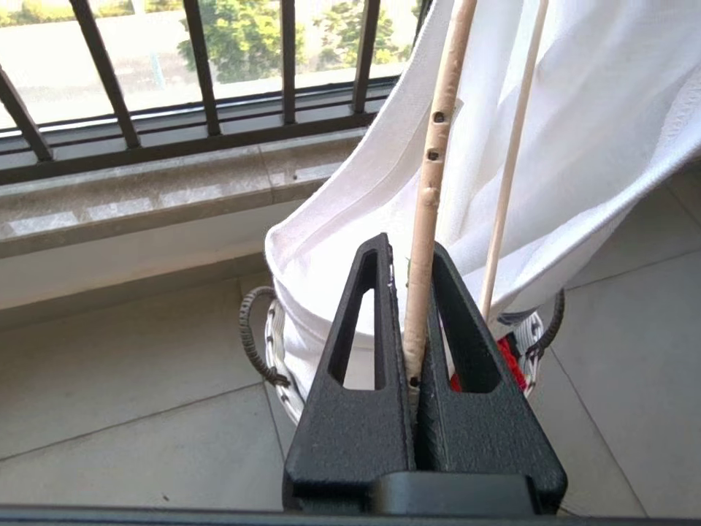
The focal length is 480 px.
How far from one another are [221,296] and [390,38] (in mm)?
614

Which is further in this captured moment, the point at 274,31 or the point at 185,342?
the point at 185,342

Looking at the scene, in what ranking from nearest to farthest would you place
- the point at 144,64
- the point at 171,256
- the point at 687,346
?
the point at 144,64 < the point at 171,256 < the point at 687,346

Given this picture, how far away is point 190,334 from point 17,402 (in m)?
0.325

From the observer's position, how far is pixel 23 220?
2.518 ft

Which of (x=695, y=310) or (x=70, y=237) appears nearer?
(x=70, y=237)

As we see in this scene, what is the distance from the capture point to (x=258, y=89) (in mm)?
836

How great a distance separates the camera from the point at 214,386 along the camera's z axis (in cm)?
92.8

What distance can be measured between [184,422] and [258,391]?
14.5 centimetres

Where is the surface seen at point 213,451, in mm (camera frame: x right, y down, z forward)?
(-250, 343, 862)

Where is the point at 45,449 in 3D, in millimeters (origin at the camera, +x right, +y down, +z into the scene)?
(-541, 331, 837)

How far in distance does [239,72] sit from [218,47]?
58mm

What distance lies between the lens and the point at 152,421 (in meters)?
0.882

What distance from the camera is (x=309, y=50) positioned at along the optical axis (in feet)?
2.635

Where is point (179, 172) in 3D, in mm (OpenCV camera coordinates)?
(-302, -160, 842)

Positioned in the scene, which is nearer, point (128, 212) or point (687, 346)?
point (128, 212)

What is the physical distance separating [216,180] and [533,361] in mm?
595

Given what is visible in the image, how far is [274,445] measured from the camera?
876mm

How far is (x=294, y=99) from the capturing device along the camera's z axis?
0.815 m

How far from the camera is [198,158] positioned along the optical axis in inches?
33.82

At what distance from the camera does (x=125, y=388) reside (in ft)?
2.987

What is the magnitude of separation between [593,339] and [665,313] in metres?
0.220

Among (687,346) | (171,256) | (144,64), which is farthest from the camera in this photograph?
(687,346)
